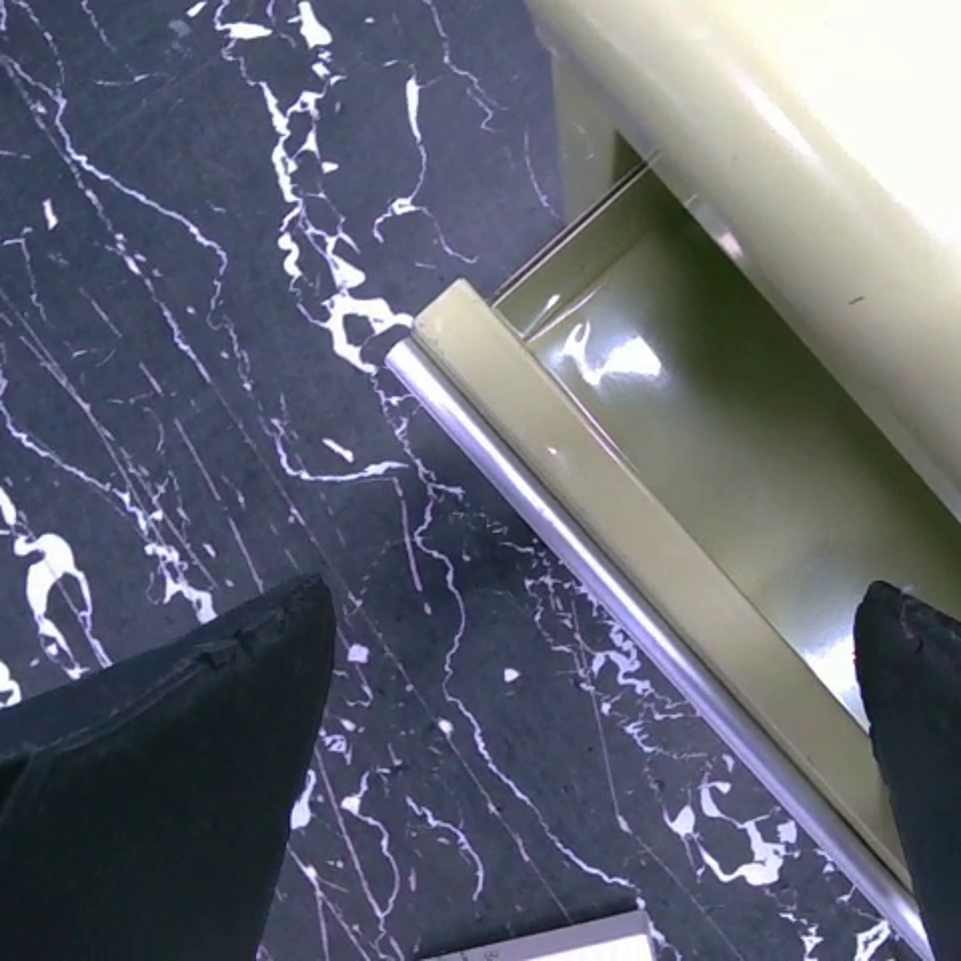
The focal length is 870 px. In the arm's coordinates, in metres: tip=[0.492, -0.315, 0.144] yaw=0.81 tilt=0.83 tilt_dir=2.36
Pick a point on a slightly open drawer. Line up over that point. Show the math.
Slightly open drawer: at (713, 461)
Spot straight below the gripper: (586, 528)
Offset right in the picture: about 0.032 m
Offset up in the picture: about 0.022 m
Picture right, in the arm's axes = (cos(yaw), sin(yaw)) = (cos(0.81), sin(0.81)) = (0.689, 0.724)
Picture up, in the arm's axes = (-sin(yaw), cos(yaw)) = (-0.724, 0.689)
Move = offset right * picture right + offset up * picture up = 0.032 * (0.689, 0.724) + 0.022 * (-0.724, 0.689) = (0.006, 0.038) m
Target = tip + move = (0.492, -0.315) + (0.006, 0.038) = (0.498, -0.277) m
Length of the move = sqrt(0.006^2 + 0.038^2) = 0.038 m
Lined up to begin with (within 0.02 m)? 0.038 >= 0.02, so no
